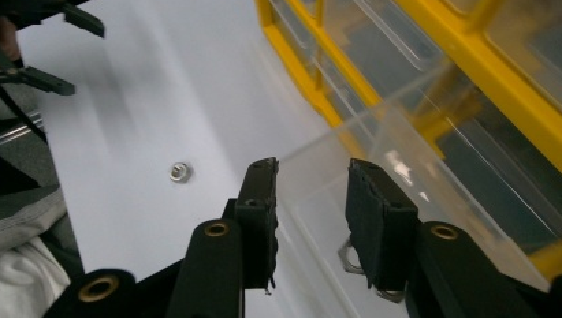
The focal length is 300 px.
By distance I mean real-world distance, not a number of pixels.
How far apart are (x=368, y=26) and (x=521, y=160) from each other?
0.136m

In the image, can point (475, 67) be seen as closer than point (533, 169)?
Yes

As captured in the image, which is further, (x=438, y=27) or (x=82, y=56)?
(x=82, y=56)

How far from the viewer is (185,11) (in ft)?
1.486

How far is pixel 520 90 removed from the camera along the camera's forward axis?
11.9cm

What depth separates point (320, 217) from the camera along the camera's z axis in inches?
12.47

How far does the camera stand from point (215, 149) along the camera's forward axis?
14.14 inches

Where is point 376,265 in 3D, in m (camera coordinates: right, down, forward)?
(0.025, 0.028, 0.077)

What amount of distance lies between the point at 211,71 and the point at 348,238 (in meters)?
0.278

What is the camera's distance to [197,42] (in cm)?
42.6

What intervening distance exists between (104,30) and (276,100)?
21.0cm

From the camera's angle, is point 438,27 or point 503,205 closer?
point 438,27

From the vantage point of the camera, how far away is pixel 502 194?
7.85 inches

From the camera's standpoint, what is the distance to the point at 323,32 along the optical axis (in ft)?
0.854

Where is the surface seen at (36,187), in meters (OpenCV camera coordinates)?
(-0.478, 0.056, 0.576)

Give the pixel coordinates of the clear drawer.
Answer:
(404, 174)

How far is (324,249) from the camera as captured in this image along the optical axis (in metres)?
0.304

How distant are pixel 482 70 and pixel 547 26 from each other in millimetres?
25
